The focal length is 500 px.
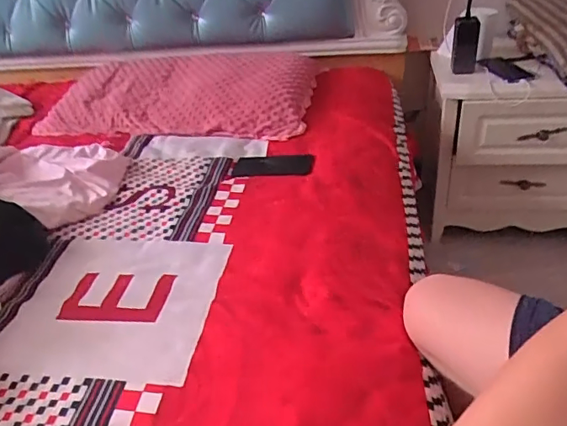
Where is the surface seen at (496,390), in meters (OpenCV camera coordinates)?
(0.149, 0.124, 0.350)

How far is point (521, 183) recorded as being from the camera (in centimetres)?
135.1

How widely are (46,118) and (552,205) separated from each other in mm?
1377

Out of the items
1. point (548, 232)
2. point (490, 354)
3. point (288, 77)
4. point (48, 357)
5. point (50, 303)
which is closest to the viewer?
point (490, 354)

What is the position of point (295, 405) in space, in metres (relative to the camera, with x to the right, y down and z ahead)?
(0.014, 0.221, 0.576)

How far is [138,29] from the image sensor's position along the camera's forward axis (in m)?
1.485

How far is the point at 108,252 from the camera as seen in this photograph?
87.6cm

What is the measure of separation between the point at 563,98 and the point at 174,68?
0.960 metres

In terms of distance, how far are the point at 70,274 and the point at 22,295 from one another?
0.258ft

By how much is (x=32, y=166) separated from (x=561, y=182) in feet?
4.249

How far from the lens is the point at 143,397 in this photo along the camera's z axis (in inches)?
23.55

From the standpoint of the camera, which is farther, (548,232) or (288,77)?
(548,232)

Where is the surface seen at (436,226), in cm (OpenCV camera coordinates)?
(44.6, 4.1, 146.3)

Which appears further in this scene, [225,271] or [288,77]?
[288,77]

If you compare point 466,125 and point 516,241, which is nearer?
point 466,125

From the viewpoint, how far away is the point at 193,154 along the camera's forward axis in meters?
1.125

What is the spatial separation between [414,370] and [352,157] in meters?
0.501

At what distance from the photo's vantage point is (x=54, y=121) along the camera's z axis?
51.72 inches

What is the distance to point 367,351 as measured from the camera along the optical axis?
645 millimetres

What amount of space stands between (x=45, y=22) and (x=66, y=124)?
17.97 inches

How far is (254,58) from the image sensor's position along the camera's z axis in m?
1.313

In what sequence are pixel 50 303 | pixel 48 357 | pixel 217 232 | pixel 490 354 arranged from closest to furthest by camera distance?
pixel 490 354, pixel 48 357, pixel 50 303, pixel 217 232

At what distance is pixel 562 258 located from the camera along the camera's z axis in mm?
1369
